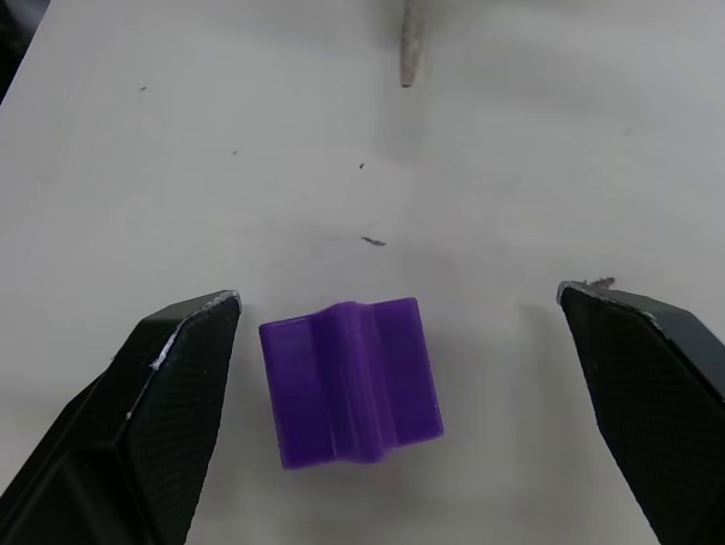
What's the depth of the surface at x=450, y=279 in this frame?
1: 11.6 cm
2: 18.4 cm
-> 1: 11.6 cm
Check which of the surface at x=279, y=124 and the surface at x=360, y=406 is farther from the camera.
1: the surface at x=279, y=124
2: the surface at x=360, y=406
-> 1: the surface at x=279, y=124
Roughly how much farther back than the surface at x=393, y=387 is the surface at x=196, y=226?
-> 2.4 cm
how far away is the surface at x=416, y=324 from the camera in this shot
1: 20.1 cm
2: 9.3 cm
3: 43.5 cm
4: 4.3 cm
-> 2: 9.3 cm
How far away does the surface at x=587, y=341 sit from the point where this was shot?
1: 9.1 cm
2: 18.2 cm
3: 36.4 cm
-> 1: 9.1 cm
Measure how far the surface at x=416, y=324 and the surface at x=587, y=341 are from each other.
1: 3.3 cm
2: 2.2 cm
-> 1: 3.3 cm
Estimate the true distance between the surface at x=196, y=226 and the surface at x=360, y=406.
1: 14.7 cm
2: 6.1 cm
3: 9.5 cm
-> 2: 6.1 cm
